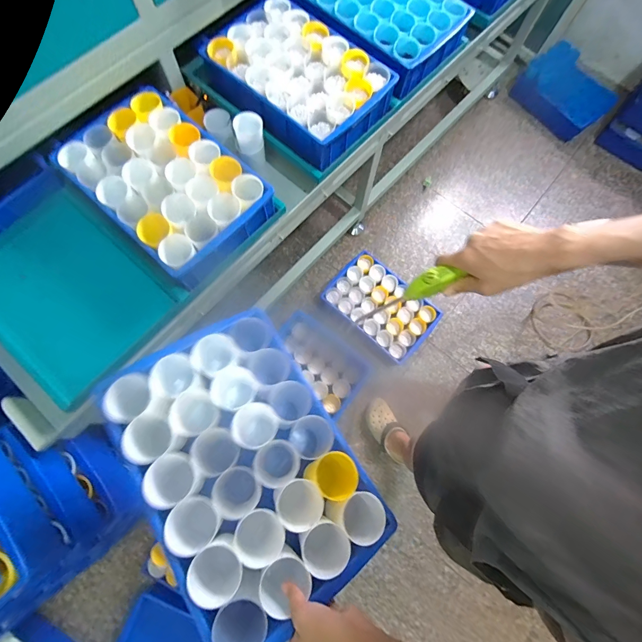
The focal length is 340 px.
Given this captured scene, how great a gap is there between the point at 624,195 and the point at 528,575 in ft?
6.280

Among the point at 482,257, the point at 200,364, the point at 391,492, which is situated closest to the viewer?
the point at 482,257

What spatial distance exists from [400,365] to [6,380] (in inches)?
43.13

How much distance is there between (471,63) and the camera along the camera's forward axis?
57.05 inches

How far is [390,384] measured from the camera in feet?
4.179

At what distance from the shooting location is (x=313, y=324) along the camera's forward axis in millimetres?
1234

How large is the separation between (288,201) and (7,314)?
660 mm

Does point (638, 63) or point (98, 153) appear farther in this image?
point (638, 63)

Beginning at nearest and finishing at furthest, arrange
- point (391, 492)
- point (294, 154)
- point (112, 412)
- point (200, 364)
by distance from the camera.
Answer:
point (112, 412) → point (200, 364) → point (294, 154) → point (391, 492)

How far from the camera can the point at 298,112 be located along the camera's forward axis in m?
0.761

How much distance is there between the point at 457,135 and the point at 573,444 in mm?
1694

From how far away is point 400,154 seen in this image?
1.548 meters

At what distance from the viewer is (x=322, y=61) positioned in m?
0.791

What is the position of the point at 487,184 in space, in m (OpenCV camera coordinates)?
(0.781, -0.640, 1.581)

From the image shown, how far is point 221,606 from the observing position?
404 mm

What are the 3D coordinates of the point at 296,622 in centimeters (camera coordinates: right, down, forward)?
(-2.9, 34.9, 39.2)

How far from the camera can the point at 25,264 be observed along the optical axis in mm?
725

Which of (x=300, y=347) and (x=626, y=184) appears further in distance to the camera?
(x=626, y=184)

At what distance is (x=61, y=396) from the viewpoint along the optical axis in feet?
2.155

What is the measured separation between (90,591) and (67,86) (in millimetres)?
1410

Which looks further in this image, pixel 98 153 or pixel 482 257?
pixel 98 153

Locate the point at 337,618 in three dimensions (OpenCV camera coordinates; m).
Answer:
(0.020, 0.341, 0.387)

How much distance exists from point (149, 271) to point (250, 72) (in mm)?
508
